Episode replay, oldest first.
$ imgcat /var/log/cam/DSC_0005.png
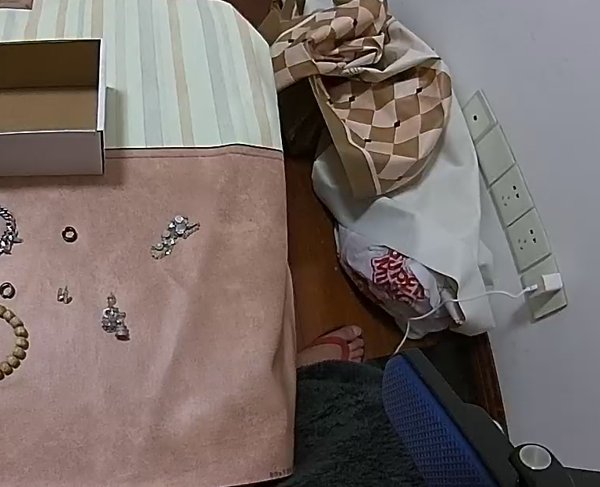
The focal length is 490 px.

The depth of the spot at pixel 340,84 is 97.0 centimetres.
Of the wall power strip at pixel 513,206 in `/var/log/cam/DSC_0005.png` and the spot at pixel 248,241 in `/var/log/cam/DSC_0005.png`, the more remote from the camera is the wall power strip at pixel 513,206 in `/var/log/cam/DSC_0005.png`.
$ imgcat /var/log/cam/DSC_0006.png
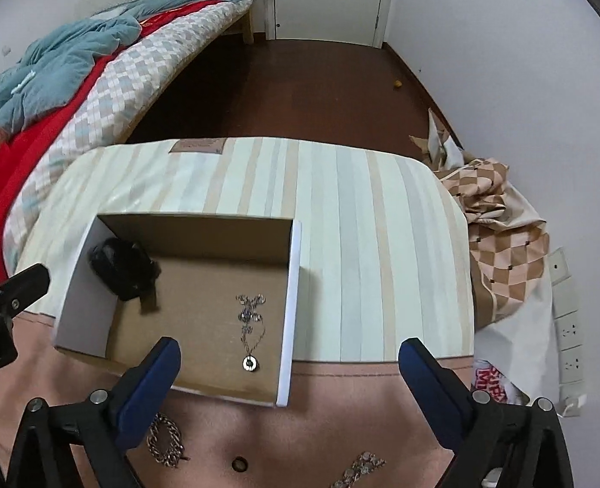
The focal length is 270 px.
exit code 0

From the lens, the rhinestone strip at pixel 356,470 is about 15.2 centimetres away.
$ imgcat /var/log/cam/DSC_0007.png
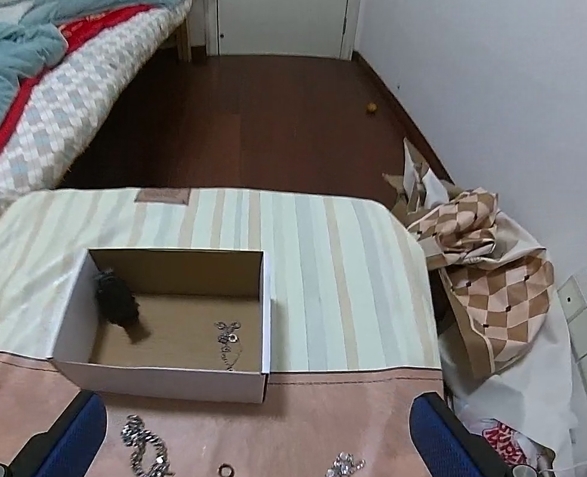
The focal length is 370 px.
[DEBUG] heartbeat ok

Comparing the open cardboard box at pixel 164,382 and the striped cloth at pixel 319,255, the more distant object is the striped cloth.
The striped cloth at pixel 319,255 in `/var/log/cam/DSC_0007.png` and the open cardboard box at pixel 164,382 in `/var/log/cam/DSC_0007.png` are 23.3 centimetres apart.
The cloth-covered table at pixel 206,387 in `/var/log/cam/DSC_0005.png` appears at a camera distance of 38.4 centimetres.
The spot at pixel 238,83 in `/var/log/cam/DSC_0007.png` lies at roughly 183.9 centimetres from the camera.
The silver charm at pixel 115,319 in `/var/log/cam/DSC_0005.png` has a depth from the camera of 38.1 centimetres.
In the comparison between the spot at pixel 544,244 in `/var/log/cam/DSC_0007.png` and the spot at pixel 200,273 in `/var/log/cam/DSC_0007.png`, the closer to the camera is the spot at pixel 200,273 in `/var/log/cam/DSC_0007.png`.
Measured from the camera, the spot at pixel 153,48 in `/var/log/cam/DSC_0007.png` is 115.0 centimetres away.
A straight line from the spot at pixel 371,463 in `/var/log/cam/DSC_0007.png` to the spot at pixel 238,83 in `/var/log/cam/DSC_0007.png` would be 190.6 centimetres long.
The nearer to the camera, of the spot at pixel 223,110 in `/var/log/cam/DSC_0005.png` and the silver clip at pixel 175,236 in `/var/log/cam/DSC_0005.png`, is the silver clip at pixel 175,236 in `/var/log/cam/DSC_0005.png`.
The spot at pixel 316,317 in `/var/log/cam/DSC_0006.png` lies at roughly 21.8 centimetres from the camera.
